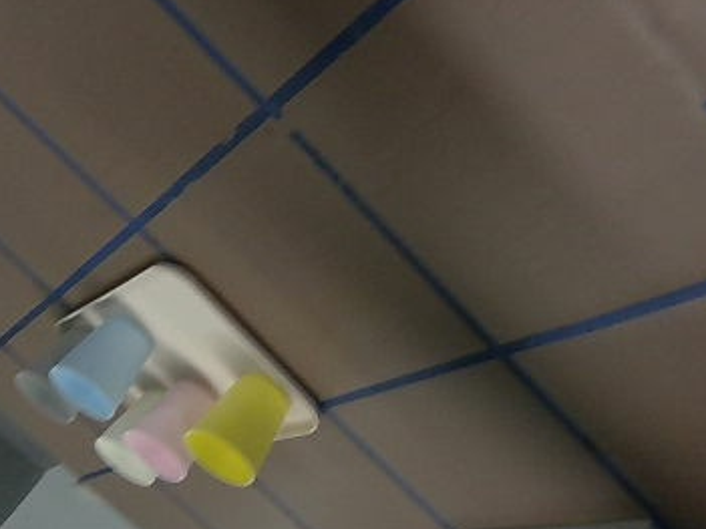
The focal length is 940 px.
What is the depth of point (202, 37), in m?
0.60
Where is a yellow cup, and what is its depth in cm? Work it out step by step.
Position in the image: (230, 443)
Opposite edges: (207, 469), (285, 391)
Size in the image = sqrt((285 - 207)^2 + (469 - 391)^2) = 110 px
Real size ≈ 10.7 cm
Distance = focal length * real size / size in the image = 940 * 10.7 / 110 = 91.4 cm
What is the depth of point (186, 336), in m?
0.91
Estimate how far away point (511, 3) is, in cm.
46.6
